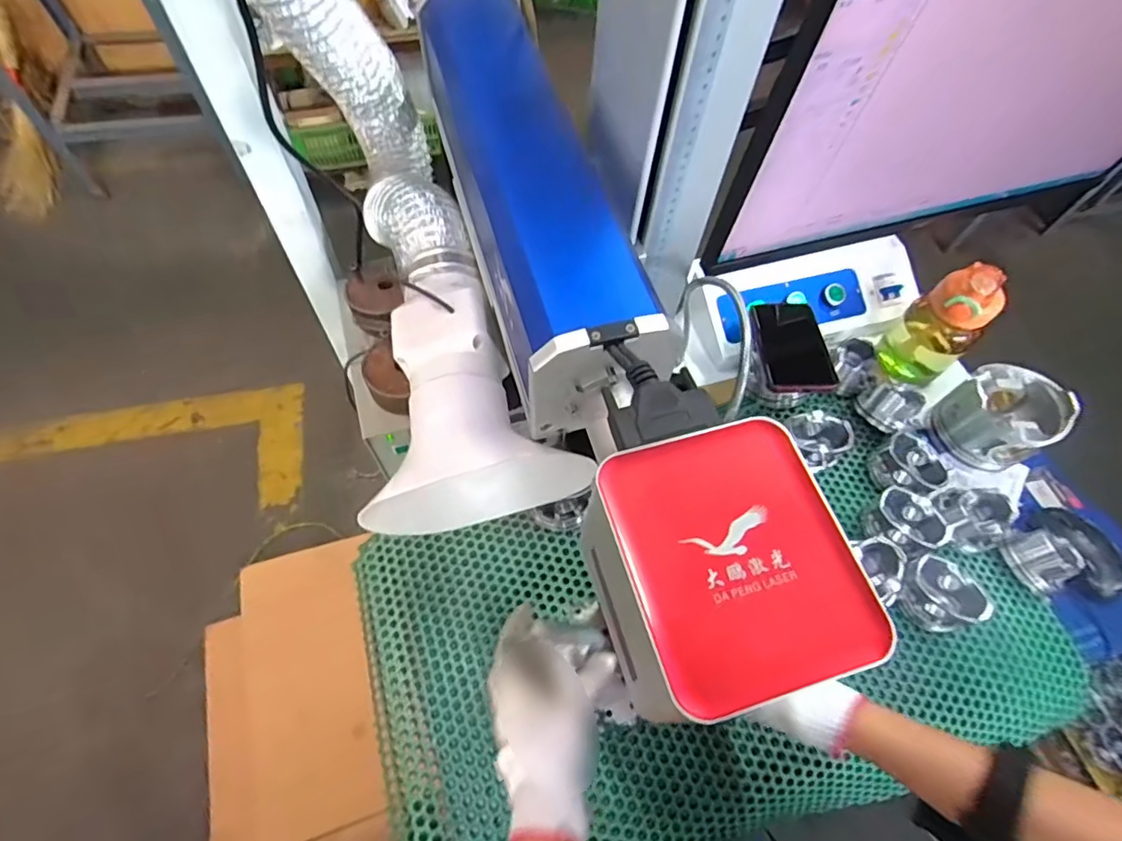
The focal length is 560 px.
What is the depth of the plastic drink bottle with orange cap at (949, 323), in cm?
73.5
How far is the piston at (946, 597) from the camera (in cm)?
59.2
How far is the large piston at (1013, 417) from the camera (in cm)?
69.4
